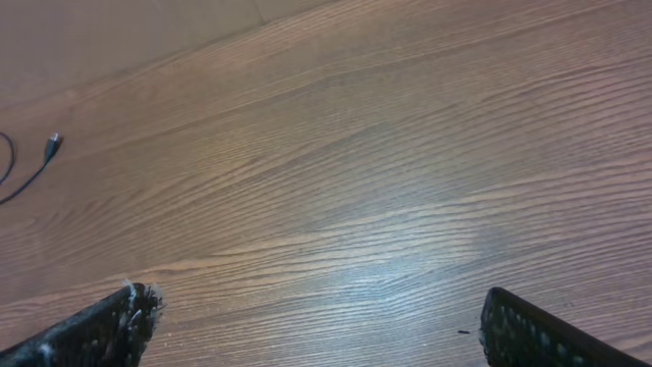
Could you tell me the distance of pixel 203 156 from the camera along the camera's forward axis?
0.48m

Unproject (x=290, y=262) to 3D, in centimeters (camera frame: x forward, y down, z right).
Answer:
(38.6, 9.4, -3.7)

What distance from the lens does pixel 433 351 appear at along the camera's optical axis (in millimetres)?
319

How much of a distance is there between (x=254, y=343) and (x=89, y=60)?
21.57 inches

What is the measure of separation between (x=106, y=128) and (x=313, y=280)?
438 mm

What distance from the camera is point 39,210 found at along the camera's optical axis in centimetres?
51.0

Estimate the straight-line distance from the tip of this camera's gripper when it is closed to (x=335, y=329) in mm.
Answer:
280

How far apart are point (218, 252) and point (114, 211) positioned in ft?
0.61

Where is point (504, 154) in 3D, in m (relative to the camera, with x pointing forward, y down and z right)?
(0.377, -0.031, 0.208)

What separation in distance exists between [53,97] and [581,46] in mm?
849

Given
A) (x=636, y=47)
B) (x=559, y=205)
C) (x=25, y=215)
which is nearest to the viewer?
(x=559, y=205)

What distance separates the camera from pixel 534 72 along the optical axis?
407 mm

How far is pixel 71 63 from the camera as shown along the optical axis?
56.8cm

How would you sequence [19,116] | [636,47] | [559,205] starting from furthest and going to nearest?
[19,116] > [636,47] > [559,205]

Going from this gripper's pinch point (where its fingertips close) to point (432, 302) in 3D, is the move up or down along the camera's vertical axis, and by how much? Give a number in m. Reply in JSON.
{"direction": "down", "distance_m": 0.088}

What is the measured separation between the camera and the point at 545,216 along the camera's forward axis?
1.121 ft

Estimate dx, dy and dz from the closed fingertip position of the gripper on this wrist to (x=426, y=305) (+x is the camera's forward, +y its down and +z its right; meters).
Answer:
(0.241, 0.091, 0.105)

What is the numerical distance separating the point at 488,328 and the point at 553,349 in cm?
2.6

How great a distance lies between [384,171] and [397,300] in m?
0.15

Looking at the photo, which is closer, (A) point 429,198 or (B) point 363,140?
(A) point 429,198

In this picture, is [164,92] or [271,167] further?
[164,92]

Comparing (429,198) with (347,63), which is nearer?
(429,198)

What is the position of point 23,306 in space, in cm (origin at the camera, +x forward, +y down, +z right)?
(44.7, 16.9, -40.7)

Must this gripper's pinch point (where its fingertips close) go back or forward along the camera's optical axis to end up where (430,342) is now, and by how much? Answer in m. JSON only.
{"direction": "forward", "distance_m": 0.228}

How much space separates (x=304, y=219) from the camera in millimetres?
403

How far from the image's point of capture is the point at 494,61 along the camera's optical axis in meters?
0.43

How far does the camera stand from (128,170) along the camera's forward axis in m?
0.50
